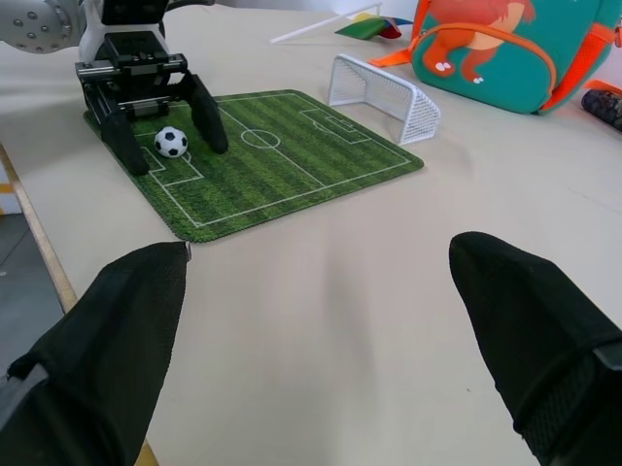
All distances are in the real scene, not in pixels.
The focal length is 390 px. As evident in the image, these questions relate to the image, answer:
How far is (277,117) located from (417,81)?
30.1 centimetres

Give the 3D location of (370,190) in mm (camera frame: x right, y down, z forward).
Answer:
(50, -30, 290)

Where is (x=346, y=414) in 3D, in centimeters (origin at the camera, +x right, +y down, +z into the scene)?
(1.6, 7.2, 14.7)

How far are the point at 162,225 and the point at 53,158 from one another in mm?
107

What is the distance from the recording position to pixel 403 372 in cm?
16.6

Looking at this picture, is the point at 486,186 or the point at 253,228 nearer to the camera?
the point at 253,228

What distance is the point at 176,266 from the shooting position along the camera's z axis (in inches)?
3.67

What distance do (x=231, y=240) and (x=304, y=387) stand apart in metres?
0.098

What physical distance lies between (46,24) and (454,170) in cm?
37.0

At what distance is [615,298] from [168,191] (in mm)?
286

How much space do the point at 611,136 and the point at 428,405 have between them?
544 millimetres

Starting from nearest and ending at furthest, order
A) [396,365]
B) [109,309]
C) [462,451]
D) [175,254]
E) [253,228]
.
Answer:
[109,309] → [175,254] → [462,451] → [396,365] → [253,228]

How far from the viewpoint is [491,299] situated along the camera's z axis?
8.1cm

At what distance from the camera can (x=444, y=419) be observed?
151mm

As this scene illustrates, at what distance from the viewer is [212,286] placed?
190mm

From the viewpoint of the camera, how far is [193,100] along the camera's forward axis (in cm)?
30.2

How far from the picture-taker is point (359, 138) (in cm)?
36.2

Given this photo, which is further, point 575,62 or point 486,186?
point 575,62

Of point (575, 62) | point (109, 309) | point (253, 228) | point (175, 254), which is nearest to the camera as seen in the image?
point (109, 309)

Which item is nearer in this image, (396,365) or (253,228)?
(396,365)

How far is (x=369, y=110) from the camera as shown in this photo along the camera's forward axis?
0.431 meters

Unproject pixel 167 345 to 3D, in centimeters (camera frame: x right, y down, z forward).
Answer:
(-3.2, 2.6, 8.7)

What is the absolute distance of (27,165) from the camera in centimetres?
24.7
